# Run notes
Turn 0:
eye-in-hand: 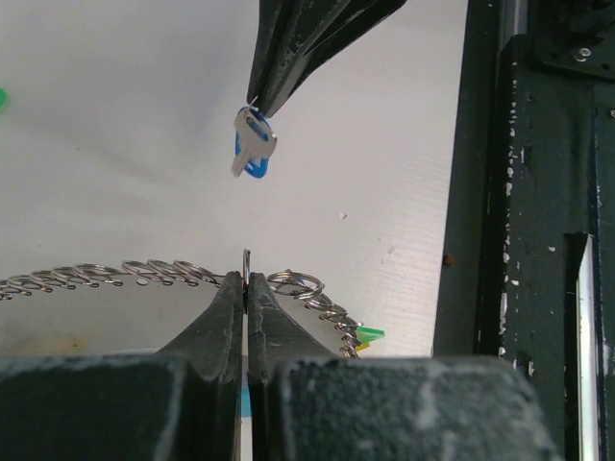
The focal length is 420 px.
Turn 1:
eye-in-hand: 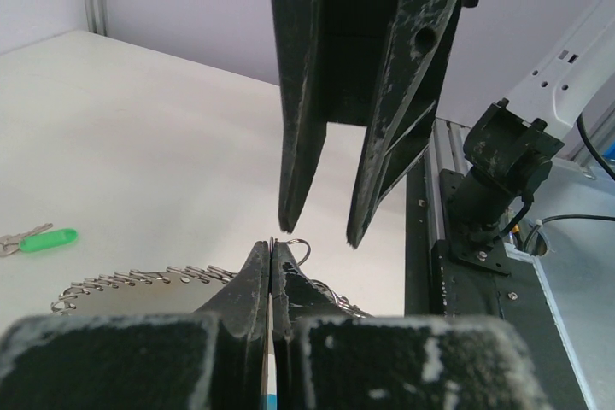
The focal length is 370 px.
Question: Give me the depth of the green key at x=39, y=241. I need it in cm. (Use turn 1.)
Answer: 34.1

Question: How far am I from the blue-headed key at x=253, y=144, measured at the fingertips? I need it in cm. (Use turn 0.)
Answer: 7.6

